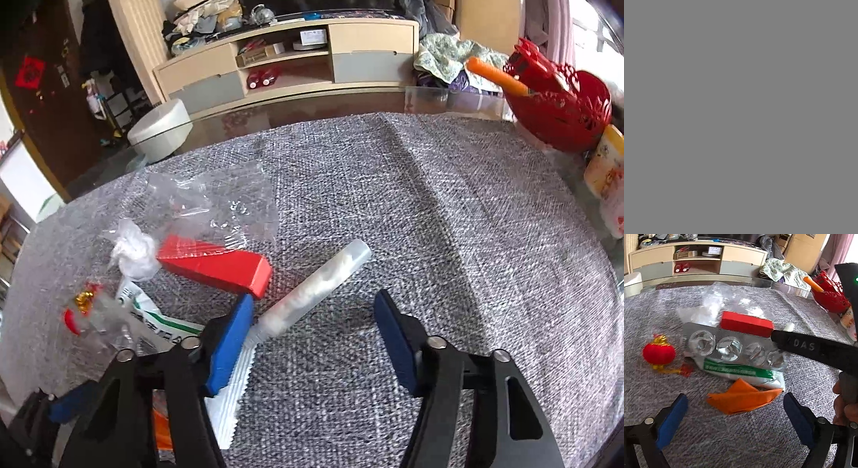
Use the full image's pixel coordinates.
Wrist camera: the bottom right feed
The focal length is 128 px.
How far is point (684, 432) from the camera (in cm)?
9.5
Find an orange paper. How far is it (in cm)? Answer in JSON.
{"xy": [742, 400], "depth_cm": 10.9}
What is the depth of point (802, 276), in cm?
118.3
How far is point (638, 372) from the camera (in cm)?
11.5
